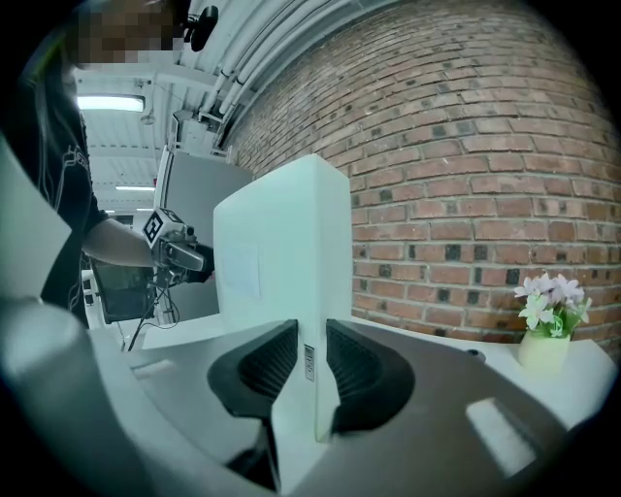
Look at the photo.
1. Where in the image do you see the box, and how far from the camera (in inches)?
(281, 252), 4.6 in
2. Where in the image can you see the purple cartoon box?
I don't see a purple cartoon box.
